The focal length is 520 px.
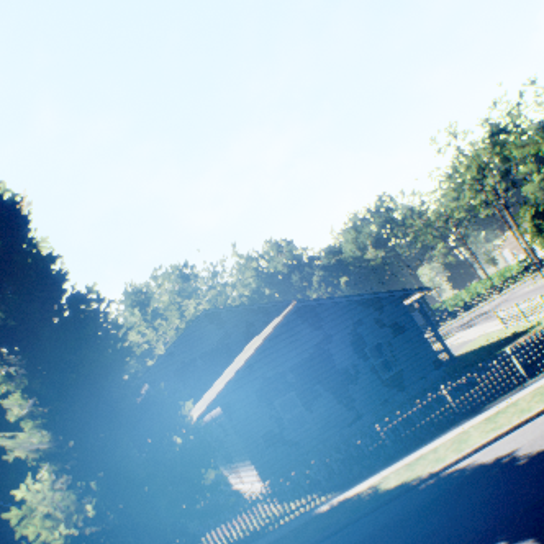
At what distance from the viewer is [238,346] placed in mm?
32179

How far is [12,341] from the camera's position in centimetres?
1641

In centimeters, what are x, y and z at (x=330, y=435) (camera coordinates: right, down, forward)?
(230, 680, 2129)

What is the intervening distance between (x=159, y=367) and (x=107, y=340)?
12.3 m

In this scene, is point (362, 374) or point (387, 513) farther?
point (362, 374)

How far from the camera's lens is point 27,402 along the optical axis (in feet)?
52.3

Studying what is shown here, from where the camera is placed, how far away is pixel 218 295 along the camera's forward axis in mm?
61819

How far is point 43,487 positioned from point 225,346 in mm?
18016

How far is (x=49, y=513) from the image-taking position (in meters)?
15.0

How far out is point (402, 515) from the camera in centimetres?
1201

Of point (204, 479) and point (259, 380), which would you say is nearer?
point (204, 479)

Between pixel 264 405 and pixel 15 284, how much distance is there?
1052 cm

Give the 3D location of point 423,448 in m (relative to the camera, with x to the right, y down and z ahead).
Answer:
(4.62, 5.56, 16.36)

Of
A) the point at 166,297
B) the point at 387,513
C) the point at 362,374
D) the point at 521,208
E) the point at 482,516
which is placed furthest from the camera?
the point at 166,297

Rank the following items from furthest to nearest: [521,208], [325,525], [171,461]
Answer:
[521,208] → [171,461] → [325,525]

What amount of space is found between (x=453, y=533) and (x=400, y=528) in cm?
177

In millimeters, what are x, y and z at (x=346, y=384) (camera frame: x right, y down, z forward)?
(3072, 4920, 22477)

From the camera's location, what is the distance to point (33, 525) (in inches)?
577

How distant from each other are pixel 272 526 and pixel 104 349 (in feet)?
26.6

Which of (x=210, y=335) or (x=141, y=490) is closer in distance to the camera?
(x=141, y=490)

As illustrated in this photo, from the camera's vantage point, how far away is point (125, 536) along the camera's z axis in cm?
1498

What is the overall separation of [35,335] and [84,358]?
2.20m

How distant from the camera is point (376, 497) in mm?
13932
